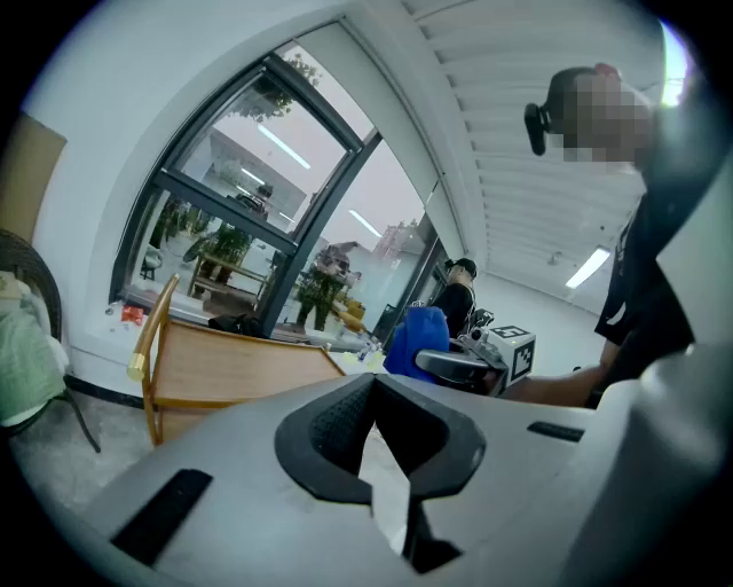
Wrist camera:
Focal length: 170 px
Query: Okay, the surface at column 526, row 305 versus the surface at column 428, row 233: which one's closer to the camera?
1. the surface at column 428, row 233
2. the surface at column 526, row 305
Result: 1.
Query: What's the camera depth reading for the surface at column 281, row 331?
1. 2.49 metres
2. 5.07 metres
3. 1.22 metres
4. 10.35 metres
Result: 3.
Query: Tell me if the blue cloth located at column 415, row 334 is beyond 0.13 metres from the camera.
1. No
2. Yes
Result: 2.
Query: Which one is deeper in the image, the surface at column 357, row 289 or the surface at column 284, row 268?
1. the surface at column 284, row 268
2. the surface at column 357, row 289
Result: 2.
Query: What's the distance to the surface at column 416, row 133 from the camera position?
1. 2.20 metres
2. 7.20 metres
3. 3.98 metres
4. 1.22 metres
Result: 4.
Query: Please tell me the depth of the surface at column 379, row 130 as seen from the camera.
1. 0.99 metres
2. 0.52 metres
Result: 1.
Query: How far is the blue cloth located at column 415, row 334 away from the surface at column 357, row 289?
1. 2.39 metres
2. 1.52 metres
Result: 2.
